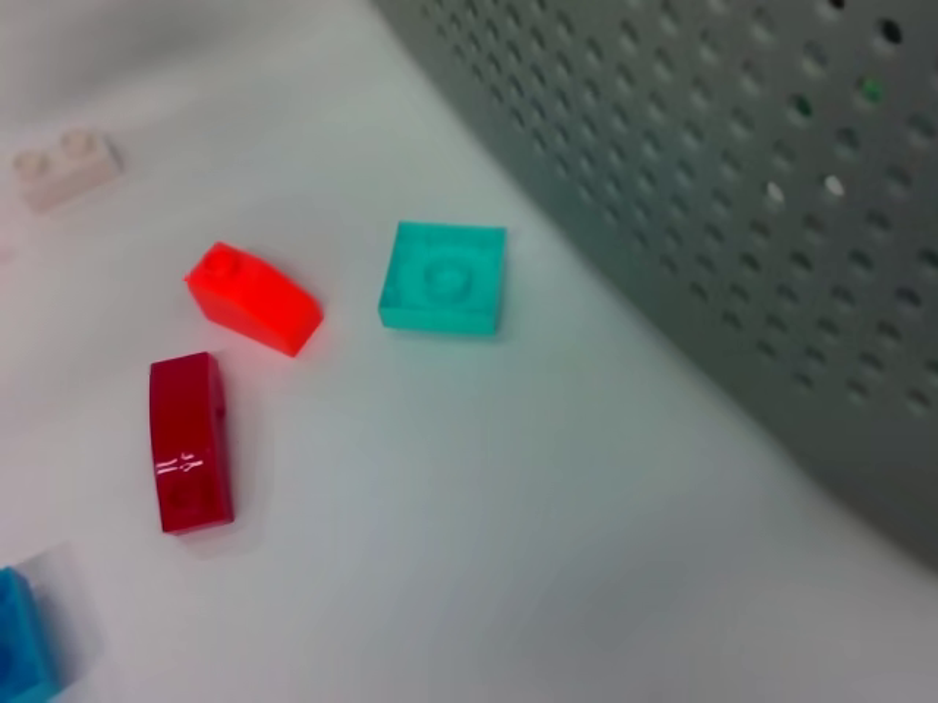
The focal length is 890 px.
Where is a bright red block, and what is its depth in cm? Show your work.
Location: (255, 296)
Edges: (194, 268), (315, 328)
Size in pixels = sqrt((315 - 194)^2 + (328 - 268)^2) = 135 px
Real size: about 3.5 cm
Depth = focal length * real size / size in pixels = 890 * 3.5 / 135 = 23.1 cm
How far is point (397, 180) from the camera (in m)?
0.279
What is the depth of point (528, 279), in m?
0.254
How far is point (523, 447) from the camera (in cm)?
22.6
